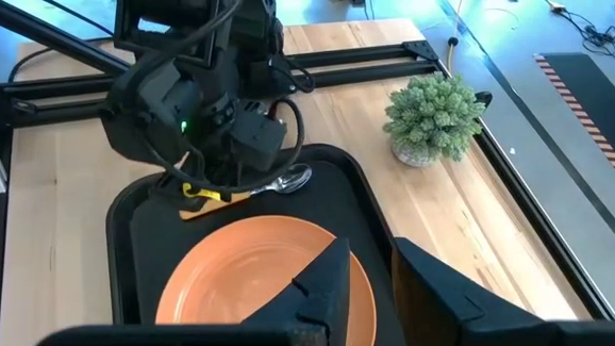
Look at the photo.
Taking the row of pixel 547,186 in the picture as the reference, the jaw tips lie below it.
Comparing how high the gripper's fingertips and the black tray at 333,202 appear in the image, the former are lower.
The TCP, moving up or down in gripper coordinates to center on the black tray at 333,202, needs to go 5.7 inches down.
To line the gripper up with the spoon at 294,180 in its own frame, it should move 3.3 inches left and 4.4 inches down.
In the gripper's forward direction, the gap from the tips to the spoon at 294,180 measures 15.9 inches.
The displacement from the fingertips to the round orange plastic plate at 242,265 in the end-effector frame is 5.6 inches left, 7.5 inches down and 11.4 inches forward.
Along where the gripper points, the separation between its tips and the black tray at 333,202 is 15.5 inches.
